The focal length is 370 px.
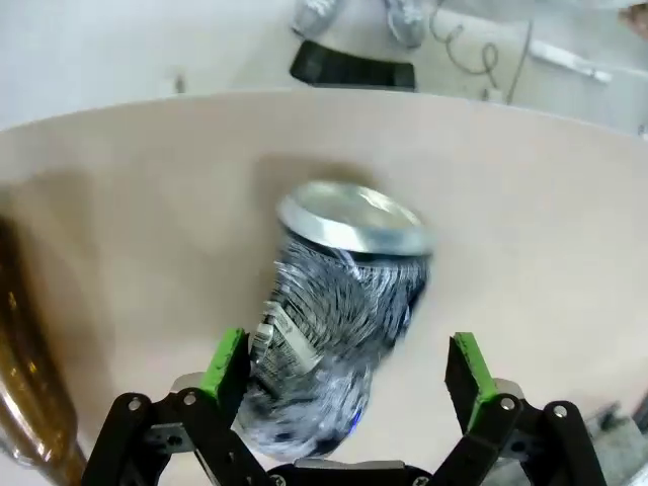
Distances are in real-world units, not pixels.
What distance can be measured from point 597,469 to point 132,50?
96.2 cm

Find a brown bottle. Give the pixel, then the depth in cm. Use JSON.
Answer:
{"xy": [25, 385], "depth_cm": 11.2}

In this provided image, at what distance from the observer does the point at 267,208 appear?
0.420 ft

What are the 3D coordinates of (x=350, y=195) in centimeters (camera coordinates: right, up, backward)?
(1.1, 1.8, -12.2)

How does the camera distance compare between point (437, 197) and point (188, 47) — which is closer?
point (437, 197)

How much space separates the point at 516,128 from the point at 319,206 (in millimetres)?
103

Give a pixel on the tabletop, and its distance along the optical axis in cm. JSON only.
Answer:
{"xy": [525, 203], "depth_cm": 16.4}

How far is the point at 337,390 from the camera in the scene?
0.430 ft

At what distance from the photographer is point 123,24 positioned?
65.8cm

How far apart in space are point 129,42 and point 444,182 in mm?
859

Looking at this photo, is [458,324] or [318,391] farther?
[458,324]

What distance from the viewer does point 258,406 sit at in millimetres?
132

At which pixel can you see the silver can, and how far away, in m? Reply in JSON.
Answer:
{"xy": [340, 335], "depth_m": 0.124}

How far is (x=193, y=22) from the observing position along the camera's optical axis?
2.345ft

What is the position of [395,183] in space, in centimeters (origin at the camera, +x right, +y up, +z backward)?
(3.1, 2.6, -14.0)

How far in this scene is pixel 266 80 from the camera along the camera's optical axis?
2.758 feet

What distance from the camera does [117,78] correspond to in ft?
2.325

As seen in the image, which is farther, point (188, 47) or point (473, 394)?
point (188, 47)

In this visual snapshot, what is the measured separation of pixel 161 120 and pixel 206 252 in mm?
48

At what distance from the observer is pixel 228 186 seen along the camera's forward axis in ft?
0.391
